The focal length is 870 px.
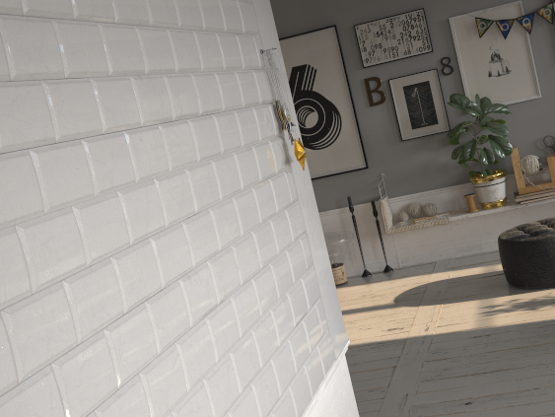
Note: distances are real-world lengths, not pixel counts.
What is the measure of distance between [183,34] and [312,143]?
5119mm

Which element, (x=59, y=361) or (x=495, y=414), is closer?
(x=59, y=361)

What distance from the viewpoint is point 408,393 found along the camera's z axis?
439 centimetres

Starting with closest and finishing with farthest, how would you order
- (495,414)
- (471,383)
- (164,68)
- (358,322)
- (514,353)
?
1. (164,68)
2. (495,414)
3. (471,383)
4. (514,353)
5. (358,322)

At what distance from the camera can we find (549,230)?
578 cm

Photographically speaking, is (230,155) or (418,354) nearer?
(230,155)

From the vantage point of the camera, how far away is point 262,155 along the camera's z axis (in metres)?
2.81

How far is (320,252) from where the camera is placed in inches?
129

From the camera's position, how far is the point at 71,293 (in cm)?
158

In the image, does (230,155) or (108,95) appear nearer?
(108,95)

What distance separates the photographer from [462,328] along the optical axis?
17.2 ft

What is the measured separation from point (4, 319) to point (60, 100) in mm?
467

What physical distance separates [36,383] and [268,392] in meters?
1.10

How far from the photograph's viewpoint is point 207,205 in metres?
2.28

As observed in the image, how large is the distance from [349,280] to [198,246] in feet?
17.4

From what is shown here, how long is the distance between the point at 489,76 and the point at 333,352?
14.3ft

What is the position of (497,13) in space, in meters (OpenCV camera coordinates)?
(1.76, -1.56, 6.86)

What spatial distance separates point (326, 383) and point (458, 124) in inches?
161

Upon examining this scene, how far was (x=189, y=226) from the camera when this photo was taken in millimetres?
2143

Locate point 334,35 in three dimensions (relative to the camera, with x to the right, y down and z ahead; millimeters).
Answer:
(479, -1444, 7229)

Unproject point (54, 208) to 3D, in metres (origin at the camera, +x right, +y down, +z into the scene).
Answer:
(-0.40, 0.00, 1.59)

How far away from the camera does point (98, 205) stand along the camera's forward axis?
1732 millimetres

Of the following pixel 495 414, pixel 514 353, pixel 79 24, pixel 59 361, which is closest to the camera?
pixel 59 361
